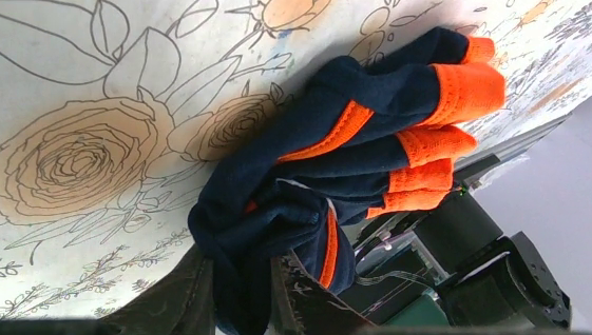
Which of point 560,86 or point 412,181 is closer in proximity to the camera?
point 412,181

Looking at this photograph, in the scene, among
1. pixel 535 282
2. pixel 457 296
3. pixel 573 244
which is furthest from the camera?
pixel 573 244

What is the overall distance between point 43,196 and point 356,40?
0.085 meters

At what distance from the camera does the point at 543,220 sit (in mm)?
687

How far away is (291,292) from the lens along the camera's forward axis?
93 mm

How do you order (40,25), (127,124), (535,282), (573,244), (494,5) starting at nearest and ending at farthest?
(40,25), (127,124), (494,5), (535,282), (573,244)

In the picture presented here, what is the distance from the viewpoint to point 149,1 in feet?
0.231

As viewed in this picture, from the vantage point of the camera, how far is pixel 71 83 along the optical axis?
0.073 metres

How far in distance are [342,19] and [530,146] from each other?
0.642m

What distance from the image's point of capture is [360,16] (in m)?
0.113

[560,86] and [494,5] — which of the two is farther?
[560,86]

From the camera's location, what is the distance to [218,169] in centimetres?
12.1

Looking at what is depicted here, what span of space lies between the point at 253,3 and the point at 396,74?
0.052 meters

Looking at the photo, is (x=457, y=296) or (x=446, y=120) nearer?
(x=446, y=120)

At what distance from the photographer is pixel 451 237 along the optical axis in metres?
0.420

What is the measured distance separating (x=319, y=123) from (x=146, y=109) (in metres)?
0.045

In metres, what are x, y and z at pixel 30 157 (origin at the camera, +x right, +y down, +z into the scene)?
(-0.050, -0.002, 0.081)

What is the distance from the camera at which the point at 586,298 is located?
660 millimetres

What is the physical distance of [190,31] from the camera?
82mm

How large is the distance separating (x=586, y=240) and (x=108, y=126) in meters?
0.716

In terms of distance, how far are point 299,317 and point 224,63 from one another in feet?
0.174

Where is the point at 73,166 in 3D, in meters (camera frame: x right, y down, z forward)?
(-0.047, 0.000, 0.091)

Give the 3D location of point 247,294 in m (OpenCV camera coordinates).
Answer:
(-0.014, 0.037, 0.128)
